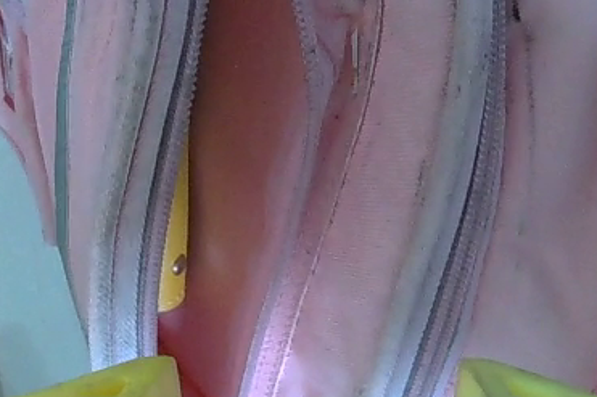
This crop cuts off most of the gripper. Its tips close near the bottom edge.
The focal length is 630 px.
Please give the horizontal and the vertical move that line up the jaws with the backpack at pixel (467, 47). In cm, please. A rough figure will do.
3 right; 4 up
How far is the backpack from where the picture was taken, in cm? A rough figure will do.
12
